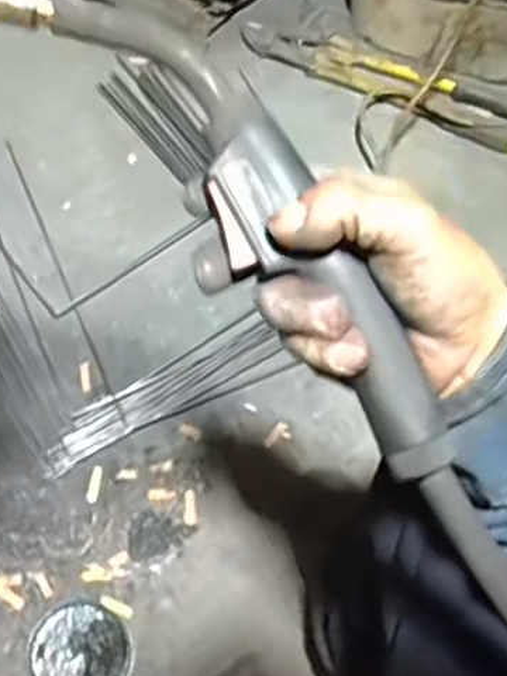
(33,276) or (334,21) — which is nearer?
(33,276)

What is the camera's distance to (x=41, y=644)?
2.447ft

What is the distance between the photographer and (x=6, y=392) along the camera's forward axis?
888 millimetres

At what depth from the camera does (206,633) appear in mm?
802

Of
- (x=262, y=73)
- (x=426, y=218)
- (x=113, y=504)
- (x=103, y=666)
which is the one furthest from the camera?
(x=262, y=73)

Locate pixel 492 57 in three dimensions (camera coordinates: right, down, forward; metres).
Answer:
(0.322, -0.380, 1.069)

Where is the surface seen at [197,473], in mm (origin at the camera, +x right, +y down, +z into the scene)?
(-61, 149, 867)

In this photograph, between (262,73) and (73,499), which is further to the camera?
(262,73)

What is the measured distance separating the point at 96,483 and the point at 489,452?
0.604 m

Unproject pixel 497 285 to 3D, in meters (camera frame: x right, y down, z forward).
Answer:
(0.094, -0.020, 0.307)

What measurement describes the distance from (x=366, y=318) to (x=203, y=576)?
59.2 cm

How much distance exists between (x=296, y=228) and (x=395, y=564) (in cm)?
24.0

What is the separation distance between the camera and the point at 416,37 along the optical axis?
108.2 centimetres

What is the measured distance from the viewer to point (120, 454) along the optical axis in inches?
34.13

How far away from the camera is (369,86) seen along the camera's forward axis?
1.094 meters

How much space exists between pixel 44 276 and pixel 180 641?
1.475 ft

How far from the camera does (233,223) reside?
0.302m

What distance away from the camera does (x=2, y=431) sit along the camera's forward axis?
0.866 meters

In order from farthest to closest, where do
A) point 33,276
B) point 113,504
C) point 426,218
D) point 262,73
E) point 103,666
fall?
point 262,73 > point 33,276 > point 113,504 > point 103,666 > point 426,218

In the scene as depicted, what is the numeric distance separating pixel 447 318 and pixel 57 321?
2.305 ft

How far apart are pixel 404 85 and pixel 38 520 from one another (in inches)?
29.25

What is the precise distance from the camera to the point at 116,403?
0.882 m

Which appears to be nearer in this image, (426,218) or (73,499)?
(426,218)
